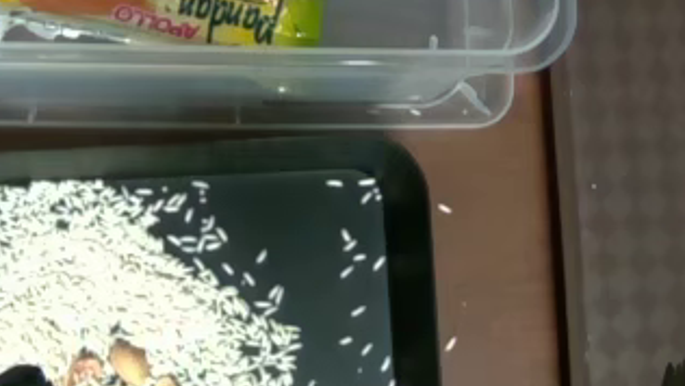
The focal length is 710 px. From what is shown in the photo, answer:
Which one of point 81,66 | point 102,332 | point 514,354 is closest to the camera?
point 81,66

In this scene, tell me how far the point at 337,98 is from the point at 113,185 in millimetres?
99

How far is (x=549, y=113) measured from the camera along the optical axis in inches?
12.65

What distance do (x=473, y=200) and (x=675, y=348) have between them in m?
0.114

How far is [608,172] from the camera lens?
12.64 inches

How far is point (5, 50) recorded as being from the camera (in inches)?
7.87

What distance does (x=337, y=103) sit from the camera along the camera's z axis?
30.2 cm

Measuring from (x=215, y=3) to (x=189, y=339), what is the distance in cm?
13.7

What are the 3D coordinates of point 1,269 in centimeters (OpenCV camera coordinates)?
(-13.6, 3.0, 28.4)

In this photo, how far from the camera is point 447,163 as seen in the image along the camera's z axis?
0.313m

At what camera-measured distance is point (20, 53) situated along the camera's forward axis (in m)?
0.201

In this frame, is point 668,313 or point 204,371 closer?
point 204,371

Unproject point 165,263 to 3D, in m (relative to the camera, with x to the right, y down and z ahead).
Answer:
(-0.072, 0.029, 0.292)

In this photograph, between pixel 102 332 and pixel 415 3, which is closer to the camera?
pixel 102 332

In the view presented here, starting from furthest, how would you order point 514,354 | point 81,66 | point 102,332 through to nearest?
point 514,354
point 102,332
point 81,66

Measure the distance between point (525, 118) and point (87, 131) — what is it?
192mm

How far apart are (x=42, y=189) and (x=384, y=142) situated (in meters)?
0.142

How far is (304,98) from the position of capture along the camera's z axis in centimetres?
29.5

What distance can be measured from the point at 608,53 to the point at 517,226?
0.094m

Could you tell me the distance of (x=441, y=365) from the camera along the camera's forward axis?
0.307 metres

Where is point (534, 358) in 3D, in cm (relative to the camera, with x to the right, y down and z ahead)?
(8.4, 7.3, 31.3)

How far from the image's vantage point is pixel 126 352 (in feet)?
0.943

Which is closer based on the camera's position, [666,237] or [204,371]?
[204,371]
